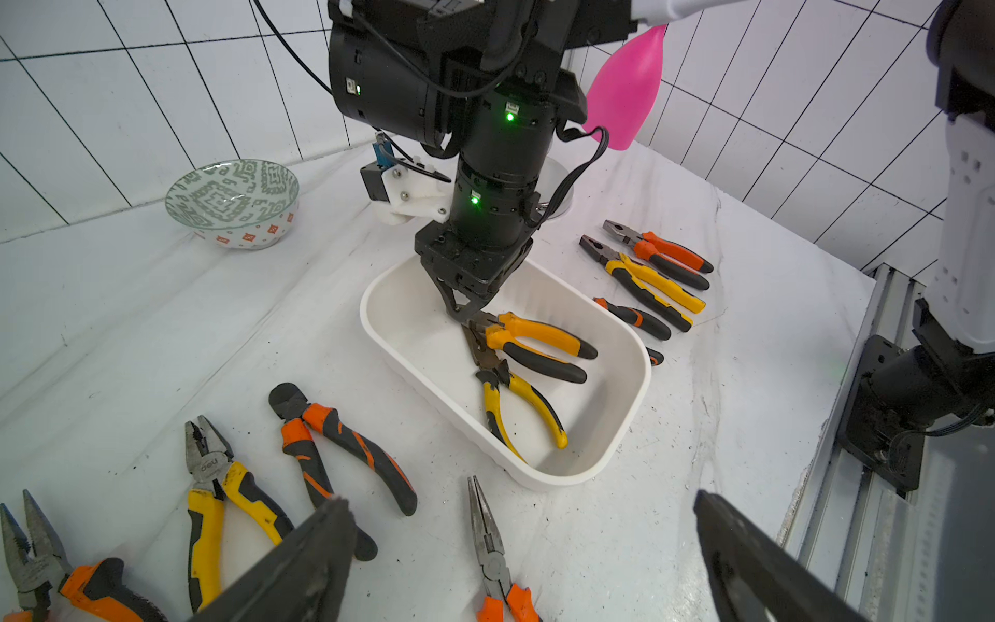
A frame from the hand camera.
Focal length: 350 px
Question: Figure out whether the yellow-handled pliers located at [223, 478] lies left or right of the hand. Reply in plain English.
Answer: With the gripper as reference, the yellow-handled pliers located at [223, 478] sits to the left.

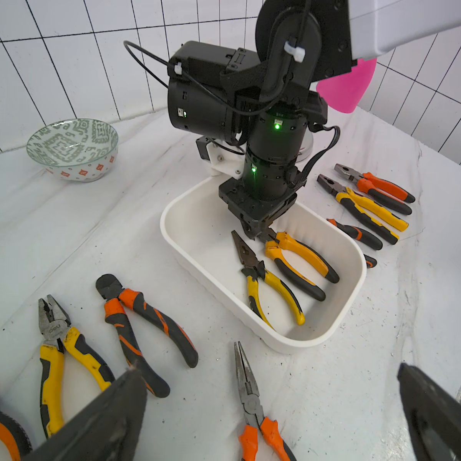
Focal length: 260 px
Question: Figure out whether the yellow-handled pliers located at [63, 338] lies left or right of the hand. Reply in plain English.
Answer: With the gripper as reference, the yellow-handled pliers located at [63, 338] sits to the left.

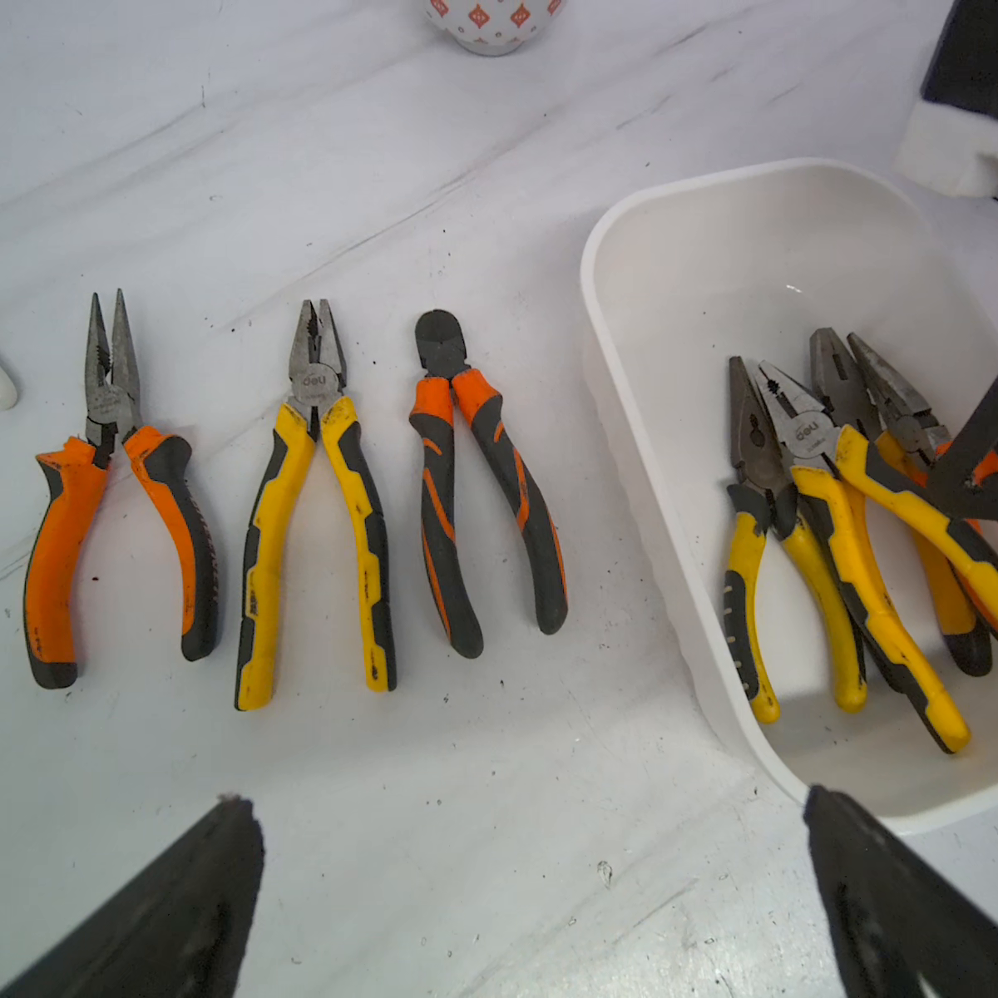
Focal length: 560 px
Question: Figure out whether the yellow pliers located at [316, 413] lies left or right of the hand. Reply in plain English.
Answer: With the gripper as reference, the yellow pliers located at [316, 413] sits to the left.

